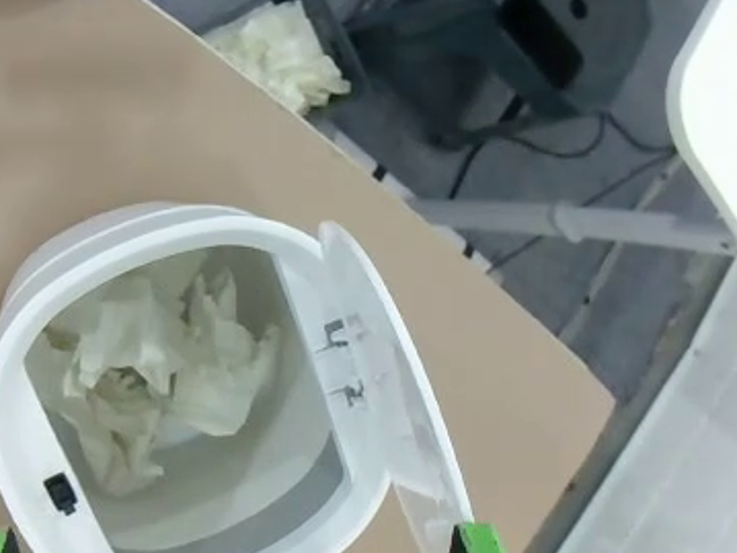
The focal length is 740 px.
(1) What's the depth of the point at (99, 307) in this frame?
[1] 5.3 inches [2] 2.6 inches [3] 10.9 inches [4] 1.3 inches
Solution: 3
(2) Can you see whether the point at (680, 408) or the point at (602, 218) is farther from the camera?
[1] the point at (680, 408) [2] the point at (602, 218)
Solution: 1
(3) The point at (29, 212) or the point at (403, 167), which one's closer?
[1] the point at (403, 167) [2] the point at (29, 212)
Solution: 2
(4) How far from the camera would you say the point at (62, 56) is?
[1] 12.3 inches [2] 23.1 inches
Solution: 1
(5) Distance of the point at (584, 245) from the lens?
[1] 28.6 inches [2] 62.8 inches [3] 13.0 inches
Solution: 2
